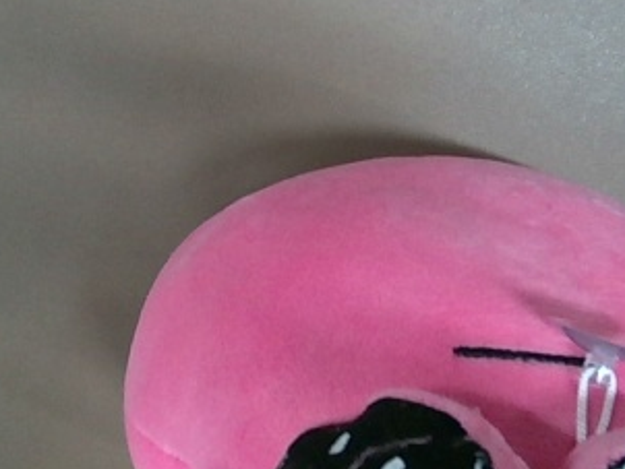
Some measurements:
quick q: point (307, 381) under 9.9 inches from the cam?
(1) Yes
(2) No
1

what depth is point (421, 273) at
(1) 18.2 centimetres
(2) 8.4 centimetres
1

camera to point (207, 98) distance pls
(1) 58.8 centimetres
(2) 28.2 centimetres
2

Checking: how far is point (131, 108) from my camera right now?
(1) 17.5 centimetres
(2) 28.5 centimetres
2

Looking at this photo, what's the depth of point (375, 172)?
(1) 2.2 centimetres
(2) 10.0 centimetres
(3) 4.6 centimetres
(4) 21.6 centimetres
4

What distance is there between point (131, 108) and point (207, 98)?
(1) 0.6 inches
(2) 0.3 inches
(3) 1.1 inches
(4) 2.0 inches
3

